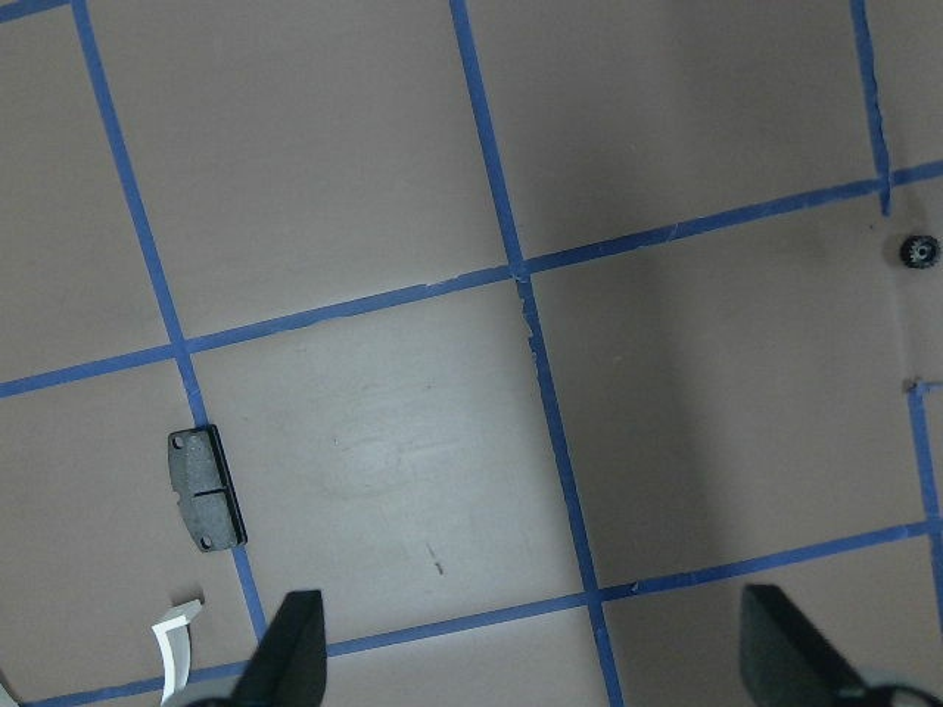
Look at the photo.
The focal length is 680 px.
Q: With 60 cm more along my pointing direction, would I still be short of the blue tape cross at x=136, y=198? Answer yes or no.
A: No
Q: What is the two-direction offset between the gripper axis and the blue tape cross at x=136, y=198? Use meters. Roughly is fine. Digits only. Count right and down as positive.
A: [-0.24, -0.13]
